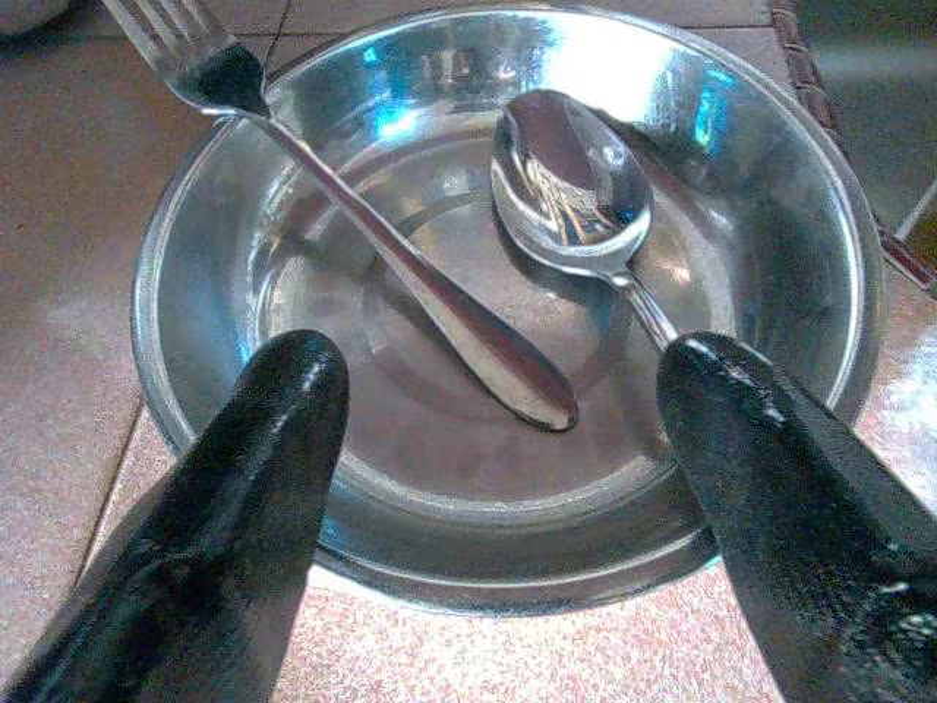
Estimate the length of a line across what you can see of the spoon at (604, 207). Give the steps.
Physical size ~ 3.7 cm
Opposite edges: (547, 265), (641, 171)
Apparent size = sqrt((641 - 547)**2 + (265 - 171)**2) = 133 px
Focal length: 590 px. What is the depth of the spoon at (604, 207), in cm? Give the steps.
Depth = focal length * physical size / apparent size = 590 * 3.7 / 133 = 16.4 cm
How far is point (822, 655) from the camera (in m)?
0.064
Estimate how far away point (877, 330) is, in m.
0.120
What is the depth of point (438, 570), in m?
0.107
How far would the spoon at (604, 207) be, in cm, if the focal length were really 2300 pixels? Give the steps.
Depth = focal length * physical size / apparent size = 2300 * 3.7 / 133 = 64.0 cm
